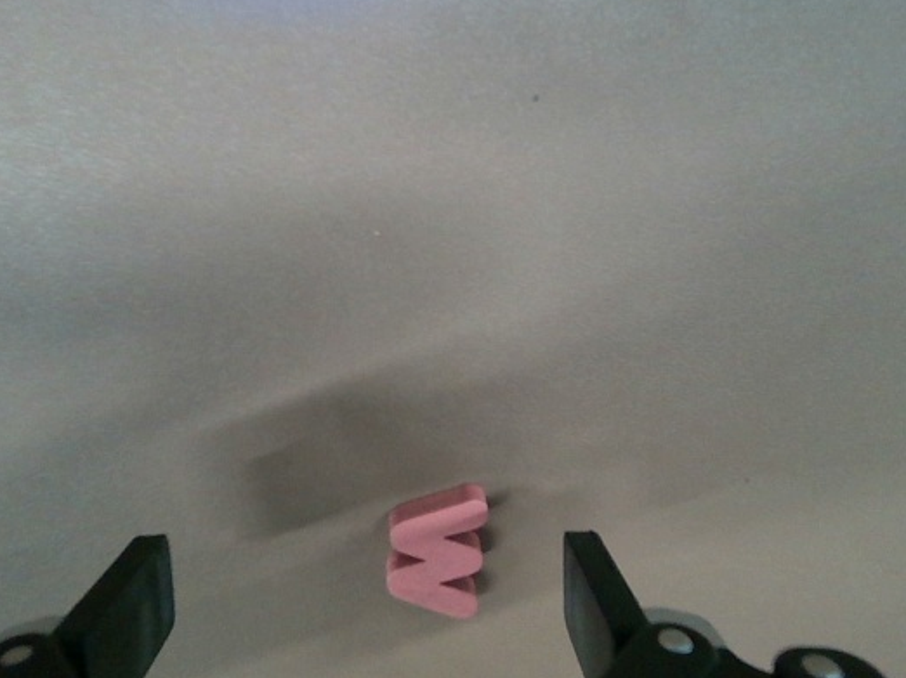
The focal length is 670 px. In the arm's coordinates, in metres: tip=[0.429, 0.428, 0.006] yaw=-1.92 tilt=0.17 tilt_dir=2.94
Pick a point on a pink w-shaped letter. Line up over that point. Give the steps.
Pink w-shaped letter: at (434, 557)
Where the gripper would land: (370, 519)
Gap right in the image ≈ 0.016 m
Gap up in the image ≈ -0.007 m
Image right, in the arm's axes = (cos(yaw), sin(yaw)) = (cos(-1.92), sin(-1.92)) = (-0.342, -0.940)
Image up, in the arm's axes = (-sin(yaw), cos(yaw)) = (0.940, -0.342)
Move = gap right × image right + gap up × image up = 0.016 × (-0.342, -0.940) + (-0.007) × (0.940, -0.342) = (-0.012, -0.013) m
Goal = tip + move = (0.429, 0.428) + (-0.012, -0.013) = (0.417, 0.415) m
Distance to move = √((-0.012)² + (-0.013)²) = 0.018 m
Lined up already (within 0.02 m)? 0.018 < 0.02, so yes
